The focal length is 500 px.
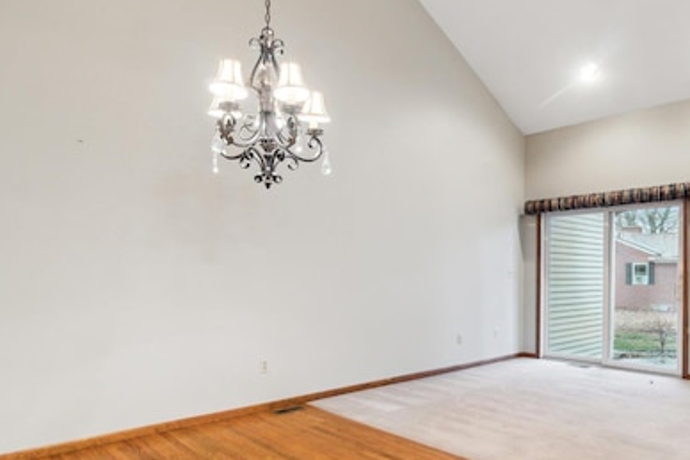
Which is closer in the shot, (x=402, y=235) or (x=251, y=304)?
(x=251, y=304)

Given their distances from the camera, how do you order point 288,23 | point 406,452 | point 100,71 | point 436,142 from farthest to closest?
point 436,142, point 288,23, point 100,71, point 406,452

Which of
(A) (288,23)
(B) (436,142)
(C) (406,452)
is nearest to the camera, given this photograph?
(C) (406,452)

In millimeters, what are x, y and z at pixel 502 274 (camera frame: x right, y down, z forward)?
(2323, 657, 6980)

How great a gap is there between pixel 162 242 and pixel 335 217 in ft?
5.69

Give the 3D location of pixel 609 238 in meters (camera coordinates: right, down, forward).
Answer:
(3.62, 0.12, 6.37)

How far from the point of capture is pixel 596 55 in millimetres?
5709

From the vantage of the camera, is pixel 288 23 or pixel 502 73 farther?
pixel 502 73

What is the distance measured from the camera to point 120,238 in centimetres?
407

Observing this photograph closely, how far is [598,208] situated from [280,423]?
4951 millimetres

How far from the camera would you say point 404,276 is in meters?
5.83

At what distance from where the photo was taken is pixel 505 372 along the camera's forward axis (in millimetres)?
6019

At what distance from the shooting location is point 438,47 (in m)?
6.47

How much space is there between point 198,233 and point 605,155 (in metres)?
5.31

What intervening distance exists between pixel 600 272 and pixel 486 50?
335 cm

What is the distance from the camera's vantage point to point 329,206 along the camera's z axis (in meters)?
5.26

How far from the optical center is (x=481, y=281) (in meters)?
6.67

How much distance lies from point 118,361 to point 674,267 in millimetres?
6114

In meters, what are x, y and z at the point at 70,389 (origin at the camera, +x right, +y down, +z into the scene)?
(-1.96, 1.18, 3.78)

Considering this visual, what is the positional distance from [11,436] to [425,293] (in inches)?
162

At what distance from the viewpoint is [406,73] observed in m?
6.07

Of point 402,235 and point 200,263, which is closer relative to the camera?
point 200,263

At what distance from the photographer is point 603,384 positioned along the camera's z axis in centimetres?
519
